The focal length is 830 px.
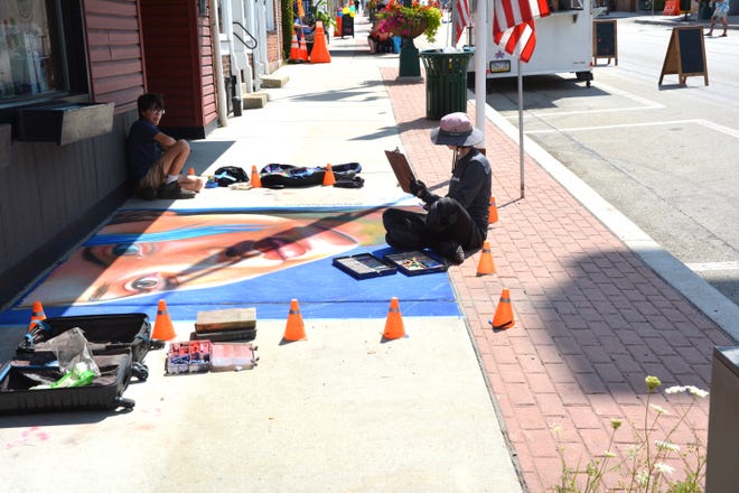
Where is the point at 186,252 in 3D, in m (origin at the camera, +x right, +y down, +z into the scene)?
(-1.66, 0.06, 7.47)

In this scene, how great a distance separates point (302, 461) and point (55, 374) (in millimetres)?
1653

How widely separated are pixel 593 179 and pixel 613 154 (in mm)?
1714

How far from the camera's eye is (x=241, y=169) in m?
10.5

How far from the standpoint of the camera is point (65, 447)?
4094 millimetres

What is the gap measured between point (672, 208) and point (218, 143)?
7.28 m

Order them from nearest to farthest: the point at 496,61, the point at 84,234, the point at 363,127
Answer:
1. the point at 84,234
2. the point at 363,127
3. the point at 496,61

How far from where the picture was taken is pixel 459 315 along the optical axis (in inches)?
233

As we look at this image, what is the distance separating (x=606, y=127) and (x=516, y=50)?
5.27 metres

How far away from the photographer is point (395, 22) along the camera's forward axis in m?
21.6

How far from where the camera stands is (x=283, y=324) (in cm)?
573

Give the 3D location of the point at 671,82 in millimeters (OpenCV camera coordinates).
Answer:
(7192, -3909, 19672)

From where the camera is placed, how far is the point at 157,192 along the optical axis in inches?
379

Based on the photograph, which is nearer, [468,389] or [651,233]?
[468,389]

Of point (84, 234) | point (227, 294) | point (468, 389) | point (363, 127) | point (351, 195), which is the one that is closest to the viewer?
point (468, 389)

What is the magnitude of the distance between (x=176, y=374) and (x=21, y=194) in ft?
8.23

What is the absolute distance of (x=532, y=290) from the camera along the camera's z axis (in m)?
6.38

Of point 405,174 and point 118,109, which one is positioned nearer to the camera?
point 405,174

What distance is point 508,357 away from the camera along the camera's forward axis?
516 centimetres

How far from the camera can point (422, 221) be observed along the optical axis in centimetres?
738

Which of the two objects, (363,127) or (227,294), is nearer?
(227,294)

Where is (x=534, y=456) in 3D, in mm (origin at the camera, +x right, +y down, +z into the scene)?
(794, 1009, 3967)

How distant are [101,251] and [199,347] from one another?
2827 mm
